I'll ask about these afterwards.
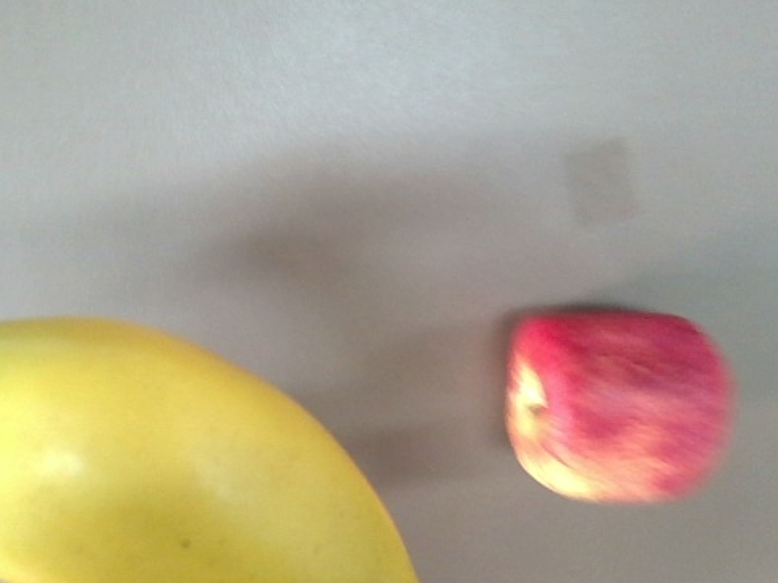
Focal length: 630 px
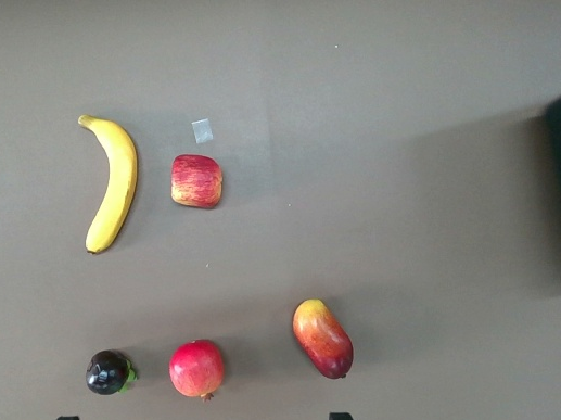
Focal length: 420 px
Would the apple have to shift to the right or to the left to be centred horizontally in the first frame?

left

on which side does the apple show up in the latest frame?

left

